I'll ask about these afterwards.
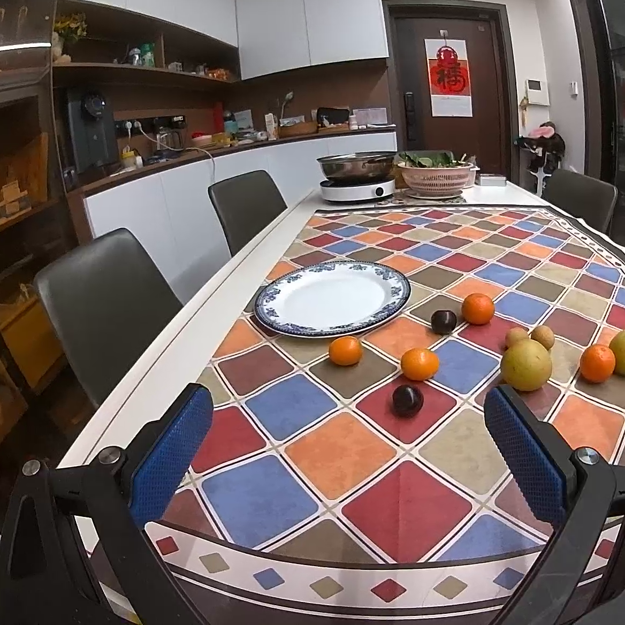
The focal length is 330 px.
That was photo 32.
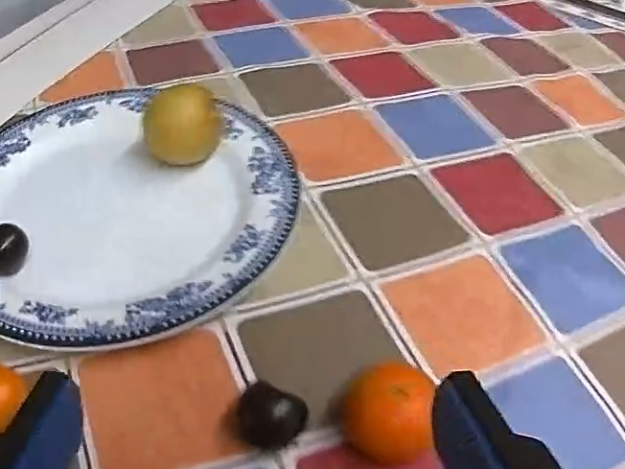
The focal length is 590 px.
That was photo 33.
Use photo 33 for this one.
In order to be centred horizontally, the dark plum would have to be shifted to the right.
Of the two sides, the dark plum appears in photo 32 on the right.
